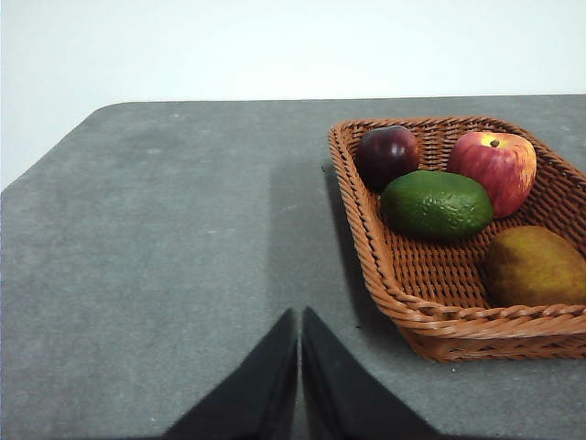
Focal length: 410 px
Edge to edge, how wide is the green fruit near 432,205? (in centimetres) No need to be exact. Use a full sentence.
The real width of the green fruit near 432,205 is roughly 5cm.
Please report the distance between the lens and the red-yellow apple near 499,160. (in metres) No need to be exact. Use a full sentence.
In this image, the depth of the red-yellow apple near 499,160 is roughly 0.33m.
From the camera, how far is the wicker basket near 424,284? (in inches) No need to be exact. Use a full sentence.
Seen from the camera, the wicker basket near 424,284 lies at a depth of 12in.
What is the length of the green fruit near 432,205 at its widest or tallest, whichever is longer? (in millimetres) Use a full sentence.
Along its longest axis, the green fruit near 432,205 measures 83mm.
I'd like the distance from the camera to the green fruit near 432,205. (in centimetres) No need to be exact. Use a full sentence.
The green fruit near 432,205 has a depth from the camera of 31cm.
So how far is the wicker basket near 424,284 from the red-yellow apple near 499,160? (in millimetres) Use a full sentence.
The wicker basket near 424,284 and the red-yellow apple near 499,160 sit about 122mm from each other.
